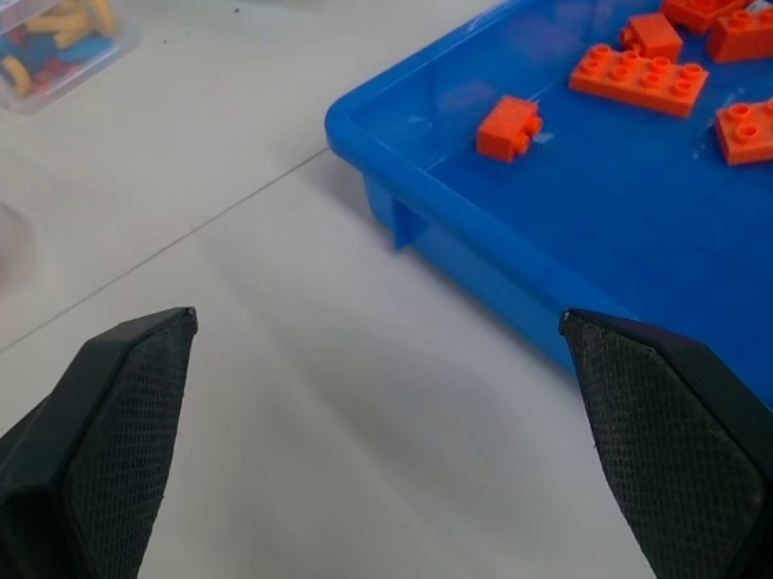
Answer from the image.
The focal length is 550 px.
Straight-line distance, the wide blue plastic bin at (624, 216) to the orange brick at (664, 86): 8.8 cm.
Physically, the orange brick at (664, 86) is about 5.8 cm in length.
